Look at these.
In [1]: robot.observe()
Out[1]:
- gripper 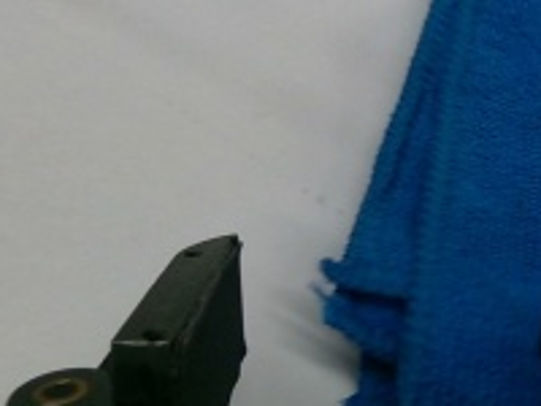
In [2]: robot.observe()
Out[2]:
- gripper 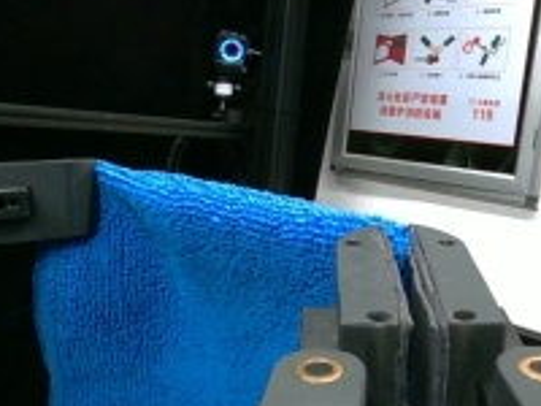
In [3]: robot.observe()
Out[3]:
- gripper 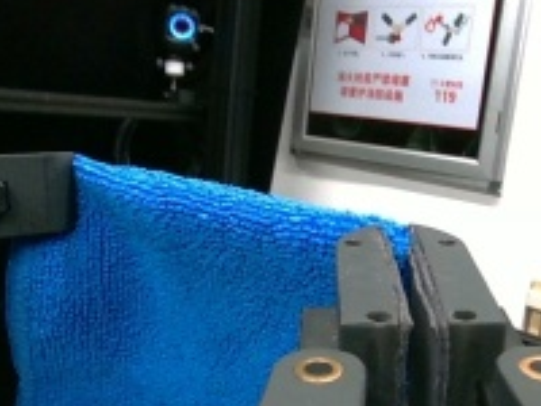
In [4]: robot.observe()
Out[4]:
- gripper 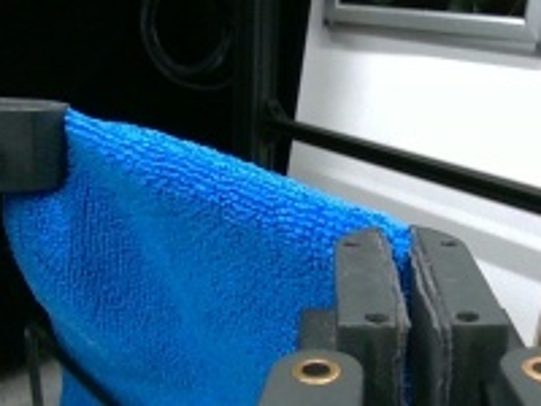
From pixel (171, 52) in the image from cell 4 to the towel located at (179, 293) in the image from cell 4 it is 137 cm.
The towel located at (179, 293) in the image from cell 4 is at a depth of 17 cm.
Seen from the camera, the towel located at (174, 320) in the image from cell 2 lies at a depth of 18 cm.
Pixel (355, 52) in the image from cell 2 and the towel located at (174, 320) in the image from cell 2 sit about 157 cm from each other.
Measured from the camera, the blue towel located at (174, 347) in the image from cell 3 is 17 cm away.
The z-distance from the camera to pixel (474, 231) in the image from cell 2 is 141 cm.
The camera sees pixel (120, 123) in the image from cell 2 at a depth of 131 cm.
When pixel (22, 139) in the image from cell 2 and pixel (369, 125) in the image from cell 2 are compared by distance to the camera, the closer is pixel (22, 139) in the image from cell 2.
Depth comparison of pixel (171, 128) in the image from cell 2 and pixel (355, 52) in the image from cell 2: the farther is pixel (355, 52) in the image from cell 2.
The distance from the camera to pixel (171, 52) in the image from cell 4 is 147 cm.
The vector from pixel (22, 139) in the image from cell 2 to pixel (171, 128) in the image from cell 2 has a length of 31 cm.
